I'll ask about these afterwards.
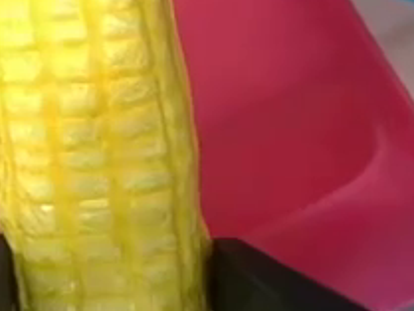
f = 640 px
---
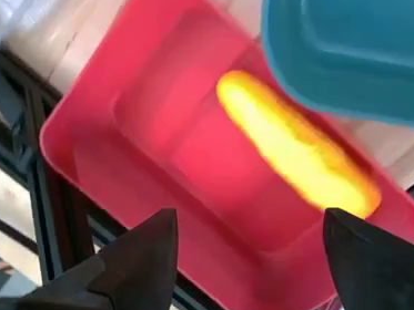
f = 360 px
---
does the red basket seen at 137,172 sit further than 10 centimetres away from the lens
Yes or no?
Yes
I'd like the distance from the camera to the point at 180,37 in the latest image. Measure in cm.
23.6 centimetres
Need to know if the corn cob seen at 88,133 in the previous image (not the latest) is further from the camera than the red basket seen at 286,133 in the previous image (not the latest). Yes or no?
No
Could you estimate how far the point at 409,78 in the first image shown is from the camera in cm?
24.8 centimetres
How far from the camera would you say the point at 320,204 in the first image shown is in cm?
26.5 centimetres
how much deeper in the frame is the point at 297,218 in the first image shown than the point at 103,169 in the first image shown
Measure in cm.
17.4 centimetres
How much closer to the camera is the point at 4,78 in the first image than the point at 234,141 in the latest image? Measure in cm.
16.7 centimetres
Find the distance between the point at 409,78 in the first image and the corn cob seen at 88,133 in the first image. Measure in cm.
17.9 centimetres
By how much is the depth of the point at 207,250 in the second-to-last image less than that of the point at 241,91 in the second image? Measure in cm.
10.5 centimetres
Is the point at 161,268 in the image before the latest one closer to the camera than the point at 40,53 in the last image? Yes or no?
Yes
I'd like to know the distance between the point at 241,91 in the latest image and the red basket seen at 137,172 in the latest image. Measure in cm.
10.2 centimetres
